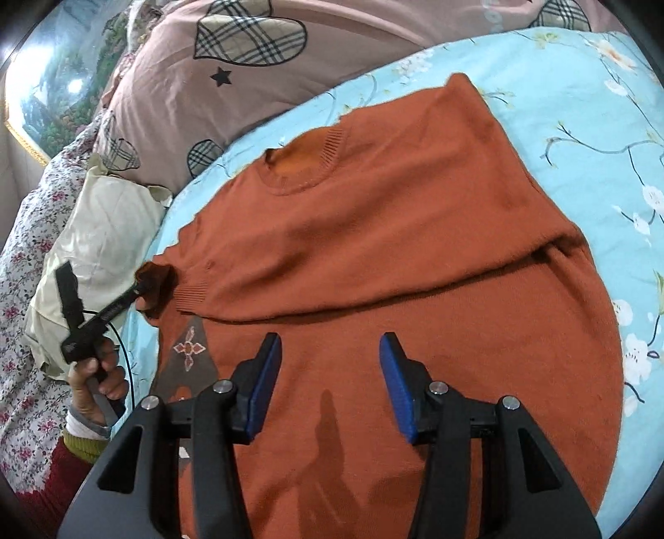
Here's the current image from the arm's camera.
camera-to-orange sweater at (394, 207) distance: 19.7 centimeters
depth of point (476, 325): 12.2 centimeters
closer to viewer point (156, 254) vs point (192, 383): point (192, 383)
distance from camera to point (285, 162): 32.1 centimeters
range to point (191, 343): 26.4 centimeters
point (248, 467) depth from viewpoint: 15.2 centimeters
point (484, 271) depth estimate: 13.0 centimeters
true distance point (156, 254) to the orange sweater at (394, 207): 55.6 centimeters
